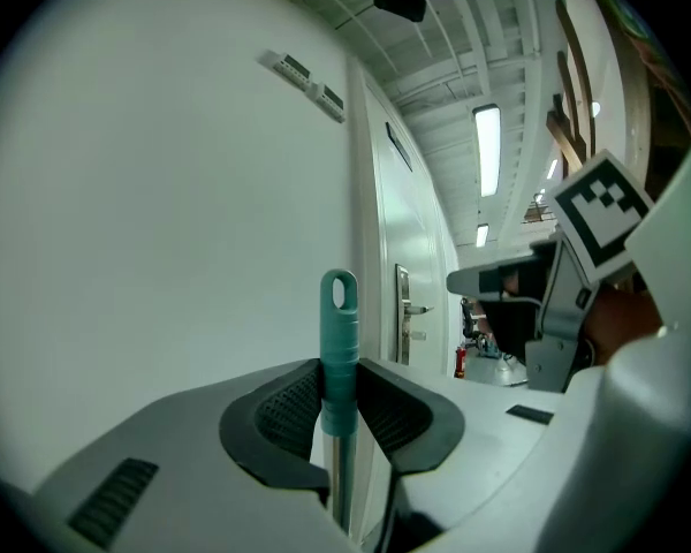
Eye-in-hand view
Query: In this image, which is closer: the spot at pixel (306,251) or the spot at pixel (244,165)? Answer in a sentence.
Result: The spot at pixel (244,165) is closer.
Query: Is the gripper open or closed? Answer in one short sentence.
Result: The gripper is closed around a handle.
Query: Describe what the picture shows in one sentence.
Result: A gripper with black fingers holds a teal-topped pole upright near a white wall and a door, with another gripper-like device bearing a black-and-white marker on the right.
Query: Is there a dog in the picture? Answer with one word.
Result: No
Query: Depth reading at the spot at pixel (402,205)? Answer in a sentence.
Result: It's roughly 62.1 cm from the lens.
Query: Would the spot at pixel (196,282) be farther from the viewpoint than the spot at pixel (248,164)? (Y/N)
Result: N
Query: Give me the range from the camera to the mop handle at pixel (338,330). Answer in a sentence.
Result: I'd say 9.2 cm.
